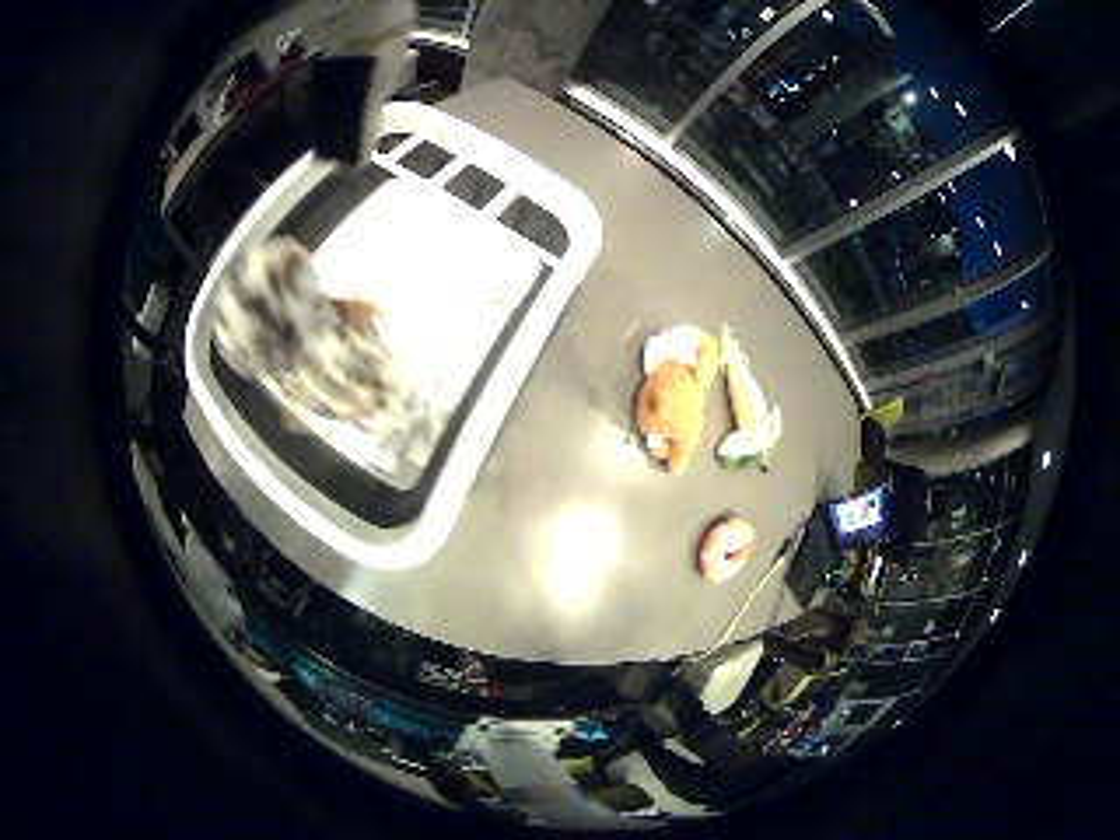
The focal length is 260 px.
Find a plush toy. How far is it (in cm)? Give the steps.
Pixel: (684, 355)
Opposite edges: (656, 455), (689, 326)
Size in the image = sqrt((689 - 656)^2 + (455 - 326)^2) = 133 px
Actual size: about 18.7 cm
Depth = focal length * actual size / size in the image = 260 * 18.7 / 133 = 36.6 cm
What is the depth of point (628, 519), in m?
0.322
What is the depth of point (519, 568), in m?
0.248
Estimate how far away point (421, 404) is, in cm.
22.8
